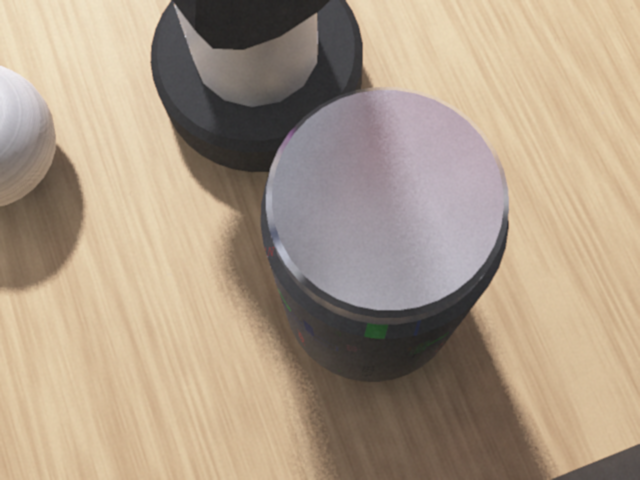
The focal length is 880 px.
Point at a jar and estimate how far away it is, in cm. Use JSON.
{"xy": [383, 228], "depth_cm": 26.4}
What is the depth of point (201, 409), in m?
0.401
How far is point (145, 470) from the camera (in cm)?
39.4
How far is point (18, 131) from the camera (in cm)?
38.1
